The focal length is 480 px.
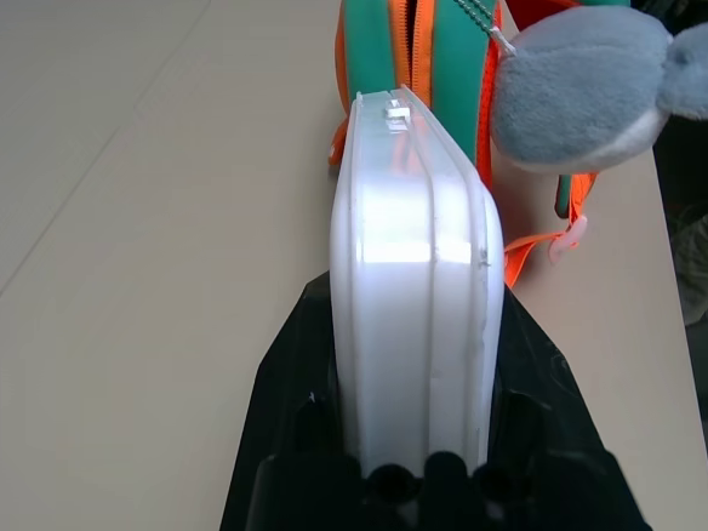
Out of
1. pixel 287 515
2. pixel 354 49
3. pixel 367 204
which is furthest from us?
pixel 354 49

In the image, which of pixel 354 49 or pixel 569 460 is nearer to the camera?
pixel 569 460

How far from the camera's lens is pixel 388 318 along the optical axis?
74 millimetres

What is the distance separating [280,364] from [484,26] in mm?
205

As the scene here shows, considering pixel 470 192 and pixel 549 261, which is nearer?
pixel 470 192

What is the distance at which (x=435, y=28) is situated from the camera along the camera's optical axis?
0.23 meters

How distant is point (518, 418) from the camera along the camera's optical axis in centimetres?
7.3

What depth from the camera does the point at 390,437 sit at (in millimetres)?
80

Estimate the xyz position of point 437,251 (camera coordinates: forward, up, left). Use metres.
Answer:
(0.072, 0.002, -0.013)

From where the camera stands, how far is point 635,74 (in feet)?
0.64

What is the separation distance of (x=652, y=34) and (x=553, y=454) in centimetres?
21.0

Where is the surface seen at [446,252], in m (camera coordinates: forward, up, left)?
(0.072, 0.002, -0.014)

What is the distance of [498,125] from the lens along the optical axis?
0.23 meters

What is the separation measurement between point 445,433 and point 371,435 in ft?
0.04

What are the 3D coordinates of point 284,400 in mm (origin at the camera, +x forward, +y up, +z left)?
(72, -20, 10)

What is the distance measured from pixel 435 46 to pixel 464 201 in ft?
0.59

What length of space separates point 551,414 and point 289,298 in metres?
0.33

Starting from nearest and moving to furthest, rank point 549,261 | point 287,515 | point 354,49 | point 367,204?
point 287,515 → point 367,204 → point 354,49 → point 549,261

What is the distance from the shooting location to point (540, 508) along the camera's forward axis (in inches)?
2.20

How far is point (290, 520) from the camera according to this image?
5.4 cm

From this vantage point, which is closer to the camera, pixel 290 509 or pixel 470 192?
pixel 290 509

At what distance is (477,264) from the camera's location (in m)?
0.07
